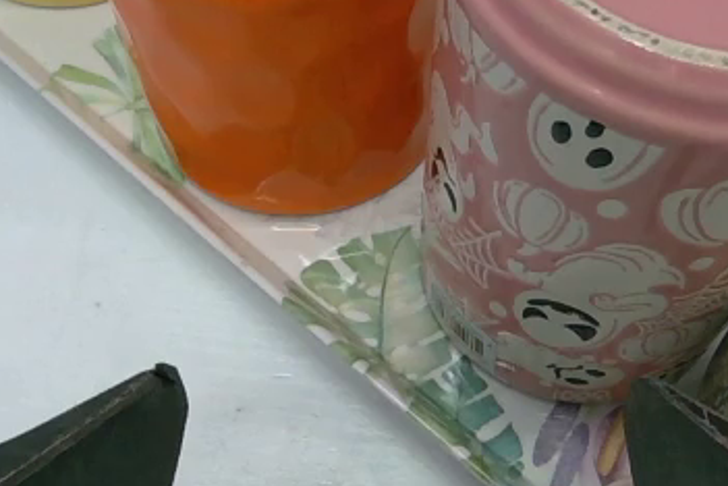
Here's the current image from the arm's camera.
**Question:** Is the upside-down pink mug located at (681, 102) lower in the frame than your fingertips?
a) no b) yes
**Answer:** a

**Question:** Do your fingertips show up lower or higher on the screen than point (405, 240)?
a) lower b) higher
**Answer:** a

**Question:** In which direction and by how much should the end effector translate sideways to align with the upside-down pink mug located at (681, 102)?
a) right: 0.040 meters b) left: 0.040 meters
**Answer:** a

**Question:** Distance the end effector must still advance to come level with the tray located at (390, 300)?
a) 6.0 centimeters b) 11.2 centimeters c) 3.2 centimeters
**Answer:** a

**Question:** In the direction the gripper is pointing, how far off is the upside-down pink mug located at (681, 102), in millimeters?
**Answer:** 12 millimeters

